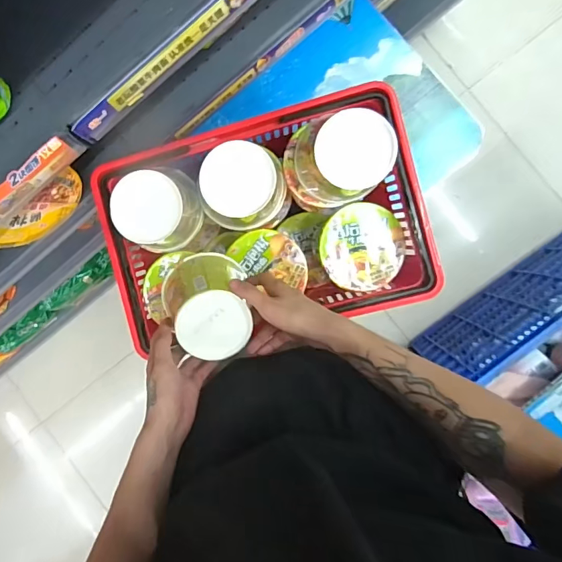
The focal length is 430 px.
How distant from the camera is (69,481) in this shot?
1.584 m

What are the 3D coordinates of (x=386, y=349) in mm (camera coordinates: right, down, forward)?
(103, 67, 479)

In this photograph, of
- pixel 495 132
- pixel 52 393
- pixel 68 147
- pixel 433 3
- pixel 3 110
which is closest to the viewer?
pixel 3 110

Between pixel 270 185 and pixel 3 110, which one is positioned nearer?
pixel 3 110

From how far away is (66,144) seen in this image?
1.520 feet

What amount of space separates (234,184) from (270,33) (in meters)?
0.286

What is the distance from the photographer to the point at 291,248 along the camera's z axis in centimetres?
67.5

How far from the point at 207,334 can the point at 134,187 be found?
0.735ft

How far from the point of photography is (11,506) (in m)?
1.581

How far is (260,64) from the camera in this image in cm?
67.4

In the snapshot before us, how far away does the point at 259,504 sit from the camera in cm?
38.2

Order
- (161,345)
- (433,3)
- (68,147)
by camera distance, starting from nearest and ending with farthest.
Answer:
(68,147)
(161,345)
(433,3)

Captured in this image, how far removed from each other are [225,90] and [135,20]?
252mm

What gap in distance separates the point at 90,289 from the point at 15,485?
3.255 ft

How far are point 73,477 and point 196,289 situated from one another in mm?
1423

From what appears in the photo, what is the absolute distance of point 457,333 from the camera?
1.284 metres

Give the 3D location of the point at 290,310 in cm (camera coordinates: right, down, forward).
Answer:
(0.5, 3.2, 52.0)

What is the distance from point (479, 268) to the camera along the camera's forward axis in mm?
1396

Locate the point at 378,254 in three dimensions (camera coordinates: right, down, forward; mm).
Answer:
(140, -45, 688)

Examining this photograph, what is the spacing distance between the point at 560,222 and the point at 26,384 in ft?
5.742

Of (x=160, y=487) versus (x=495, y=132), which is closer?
(x=160, y=487)

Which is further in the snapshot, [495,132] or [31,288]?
[495,132]

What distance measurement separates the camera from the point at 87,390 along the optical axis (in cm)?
149.4
